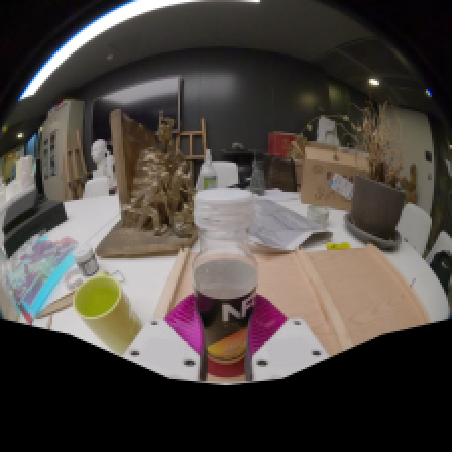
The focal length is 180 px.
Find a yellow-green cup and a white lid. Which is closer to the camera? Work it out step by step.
Yellow-green cup: at (101, 301), depth ≈ 19.2 cm
White lid: at (218, 208), depth ≈ 9.0 cm
Depths: 9.0 < 19.2
Closer: white lid
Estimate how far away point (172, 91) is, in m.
1.749
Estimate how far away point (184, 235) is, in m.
0.419
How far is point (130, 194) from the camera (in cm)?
46.6
